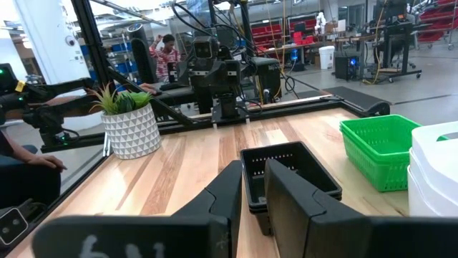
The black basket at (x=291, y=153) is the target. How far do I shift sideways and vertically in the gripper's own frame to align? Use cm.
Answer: 10.0 centimetres right, then 13.3 centimetres down.
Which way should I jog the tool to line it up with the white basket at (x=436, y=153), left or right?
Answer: Right.
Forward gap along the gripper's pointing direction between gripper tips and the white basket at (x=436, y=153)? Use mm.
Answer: 109 millimetres.
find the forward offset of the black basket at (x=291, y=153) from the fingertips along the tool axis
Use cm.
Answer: 28.3 centimetres.
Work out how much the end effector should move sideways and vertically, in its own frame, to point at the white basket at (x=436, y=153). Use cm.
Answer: 19.4 centimetres right, then 4.6 centimetres down.
